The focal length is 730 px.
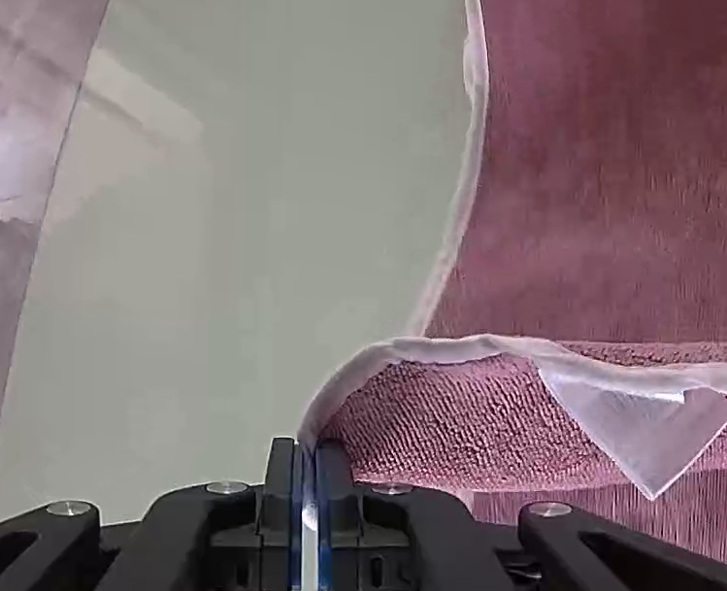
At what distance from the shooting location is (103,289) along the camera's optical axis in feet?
1.198

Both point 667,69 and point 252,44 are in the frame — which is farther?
point 252,44

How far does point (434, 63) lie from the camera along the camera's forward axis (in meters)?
0.306

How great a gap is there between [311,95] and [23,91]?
1.441m

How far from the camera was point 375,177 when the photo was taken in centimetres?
30.2

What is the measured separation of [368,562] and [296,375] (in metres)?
0.195

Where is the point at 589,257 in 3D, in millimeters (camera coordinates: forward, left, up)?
(237, -77, 12)

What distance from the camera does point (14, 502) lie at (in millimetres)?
353

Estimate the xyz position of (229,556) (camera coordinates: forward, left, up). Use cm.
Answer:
(9.2, 1.8, -3.5)

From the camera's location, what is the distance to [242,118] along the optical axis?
0.354m

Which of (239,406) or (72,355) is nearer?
(239,406)

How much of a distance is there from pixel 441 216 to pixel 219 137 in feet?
0.454

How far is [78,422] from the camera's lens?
34.4cm

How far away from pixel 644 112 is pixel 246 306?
0.603ft

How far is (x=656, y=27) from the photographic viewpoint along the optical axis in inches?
10.00

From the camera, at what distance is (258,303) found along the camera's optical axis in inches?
12.23

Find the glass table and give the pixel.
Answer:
(263, 82)

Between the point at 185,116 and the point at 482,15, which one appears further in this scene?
the point at 185,116
